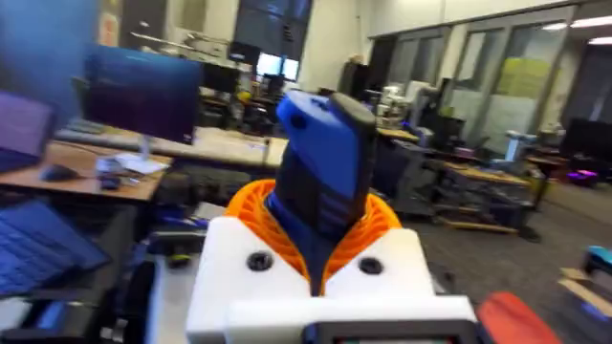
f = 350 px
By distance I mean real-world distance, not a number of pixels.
How far from the spot at pixel (568, 304) is the spot at pixel (493, 69)? A rough figure will do. Tell me briefly. Just about 10 feet.
What depth would a depth sensor at the camera report for the spot at pixel (493, 69)? A rough figure will do. Tell me briefly. Roughly 15 feet.
